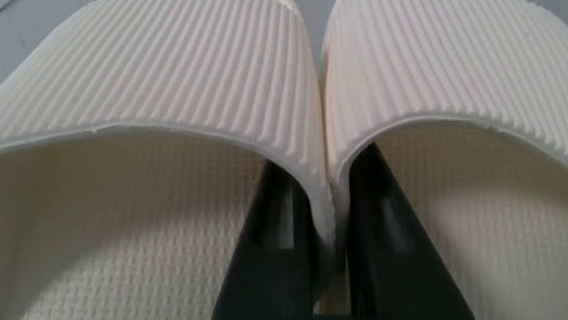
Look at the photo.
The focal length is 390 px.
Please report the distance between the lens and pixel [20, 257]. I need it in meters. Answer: 0.120 m
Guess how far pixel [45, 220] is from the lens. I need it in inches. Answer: 4.8 in
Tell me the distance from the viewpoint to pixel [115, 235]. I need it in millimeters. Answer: 117 mm
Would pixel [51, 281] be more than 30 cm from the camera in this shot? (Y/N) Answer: N
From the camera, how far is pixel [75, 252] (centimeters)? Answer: 11.7 cm
